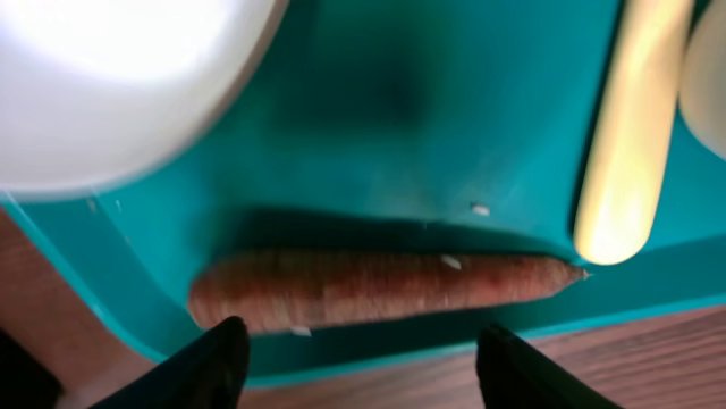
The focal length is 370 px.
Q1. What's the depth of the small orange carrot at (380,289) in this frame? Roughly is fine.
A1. 12 cm

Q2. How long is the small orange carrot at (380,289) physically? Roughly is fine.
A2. 13 cm

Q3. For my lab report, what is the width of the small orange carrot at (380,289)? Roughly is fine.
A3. 2 cm

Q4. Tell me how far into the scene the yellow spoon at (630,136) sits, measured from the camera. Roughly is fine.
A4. 10 cm

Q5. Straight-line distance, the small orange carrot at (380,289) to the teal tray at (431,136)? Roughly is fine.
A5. 5 cm

